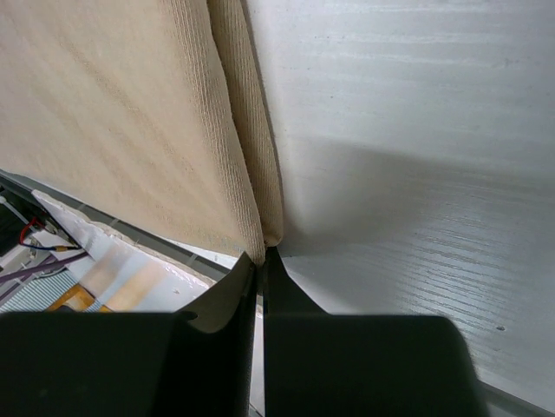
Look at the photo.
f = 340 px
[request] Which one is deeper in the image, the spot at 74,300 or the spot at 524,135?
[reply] the spot at 74,300
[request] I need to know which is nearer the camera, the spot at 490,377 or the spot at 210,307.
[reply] the spot at 210,307
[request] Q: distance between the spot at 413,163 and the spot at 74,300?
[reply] 38 in
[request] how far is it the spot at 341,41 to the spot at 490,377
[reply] 5 in
